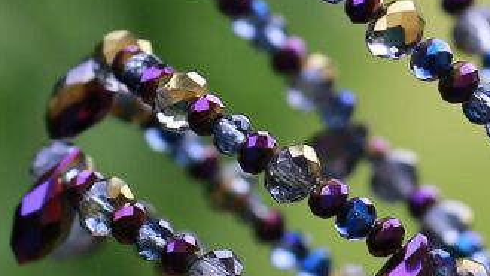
Report the point-to-point distance between point <145, 237> and the faceted bead at <43, 212>. 1.2 centimeters
How distant is point <88, 96> from point <43, 205>? 1.2 centimeters
What depth would a depth sensor at the camera report for the faceted bead at <43, 212>? 18.6 centimeters
Find the distance between point <43, 205> and the camera. 18.6 centimeters
